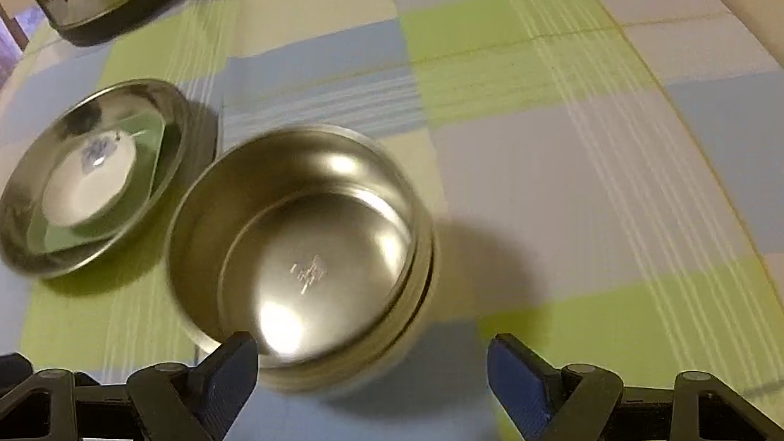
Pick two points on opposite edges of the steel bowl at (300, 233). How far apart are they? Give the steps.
True size ≈ 11.5 cm
Edge pixels: (168, 278), (427, 214)
Size in the image = √((427 − 168)² + (278 − 214)²) = 267 px
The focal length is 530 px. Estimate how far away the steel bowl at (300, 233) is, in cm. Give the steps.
Depth = focal length × true size ÷ size in the image = 530 × 11.5 ÷ 267 = 22.8 cm
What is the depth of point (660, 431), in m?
0.08
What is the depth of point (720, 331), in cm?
22.8
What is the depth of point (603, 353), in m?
0.24
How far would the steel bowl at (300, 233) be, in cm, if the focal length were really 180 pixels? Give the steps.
Depth = focal length × true size ÷ size in the image = 180 × 11.5 ÷ 267 = 7.8 cm
